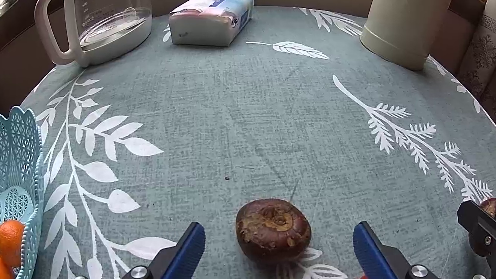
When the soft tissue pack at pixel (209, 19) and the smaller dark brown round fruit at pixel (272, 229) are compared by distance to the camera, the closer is the smaller dark brown round fruit.
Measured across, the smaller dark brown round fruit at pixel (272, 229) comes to 4.0 cm.
